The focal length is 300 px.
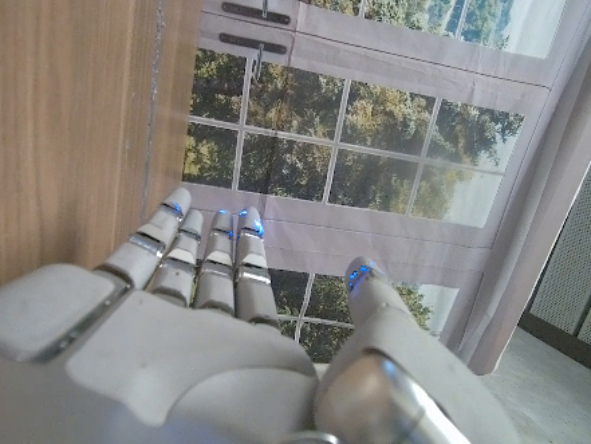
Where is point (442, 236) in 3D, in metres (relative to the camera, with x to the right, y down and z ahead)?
(0.341, 0.035, 0.749)

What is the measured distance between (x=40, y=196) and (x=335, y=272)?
619 millimetres

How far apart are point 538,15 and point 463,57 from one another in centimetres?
15.6

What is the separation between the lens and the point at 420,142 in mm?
685

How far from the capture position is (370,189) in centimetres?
68.5

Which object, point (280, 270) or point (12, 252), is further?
point (280, 270)

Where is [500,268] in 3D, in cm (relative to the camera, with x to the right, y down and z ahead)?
(49.4, 10.9, 78.9)

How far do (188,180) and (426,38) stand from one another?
0.537 m

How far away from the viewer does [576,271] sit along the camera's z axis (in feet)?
4.373

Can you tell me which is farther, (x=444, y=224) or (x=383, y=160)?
(x=444, y=224)

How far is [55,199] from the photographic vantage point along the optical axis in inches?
6.47

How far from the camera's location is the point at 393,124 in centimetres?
66.4

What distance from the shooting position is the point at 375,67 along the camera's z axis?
63.1 cm

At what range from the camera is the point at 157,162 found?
382mm

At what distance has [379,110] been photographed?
0.652 m

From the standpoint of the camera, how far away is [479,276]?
79.6 centimetres

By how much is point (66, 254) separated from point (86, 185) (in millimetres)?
47

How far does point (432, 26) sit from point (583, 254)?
1.207 metres

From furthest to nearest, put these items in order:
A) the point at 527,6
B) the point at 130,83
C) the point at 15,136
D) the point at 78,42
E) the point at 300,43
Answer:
1. the point at 527,6
2. the point at 300,43
3. the point at 130,83
4. the point at 78,42
5. the point at 15,136

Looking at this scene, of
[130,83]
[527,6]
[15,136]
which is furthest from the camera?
[527,6]

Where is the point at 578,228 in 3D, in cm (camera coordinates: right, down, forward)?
(113.7, 3.1, 135.9)

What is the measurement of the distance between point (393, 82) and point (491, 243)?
432 mm

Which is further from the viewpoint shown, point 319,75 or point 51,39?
point 319,75
